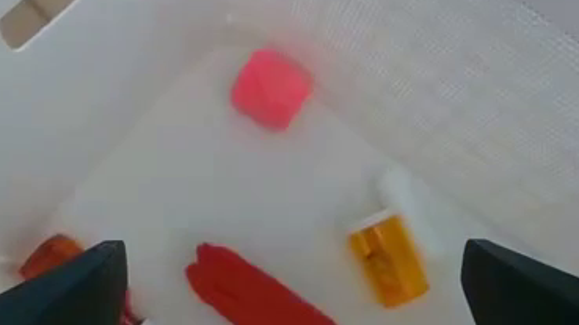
1. Range to the spot at pixel (532, 16) (metres)? A rough figure will do.
0.28
2. how much further back is the spot at pixel (269, 186) compared to the spot at pixel (371, 7)
In metres, please. A rough figure will do.
0.07
3. I'd like the distance from the camera to the spot at pixel (405, 211). In metres, please. A rough figure will do.
0.43
4. Camera-to-spot at pixel (269, 214) range (metres)? A rough figure will do.
0.41
5. Tell me how far into the scene the spot at pixel (339, 299) sits, measured from the camera. In metres, please. A rough figure will do.
0.39
6. So how far is the spot at pixel (532, 16) from the spot at pixel (269, 186) (metres)? A rough figure will do.
0.22
7. How far into the scene is the spot at pixel (261, 126), counting from the camera (metres)? A rough figure will do.
0.43
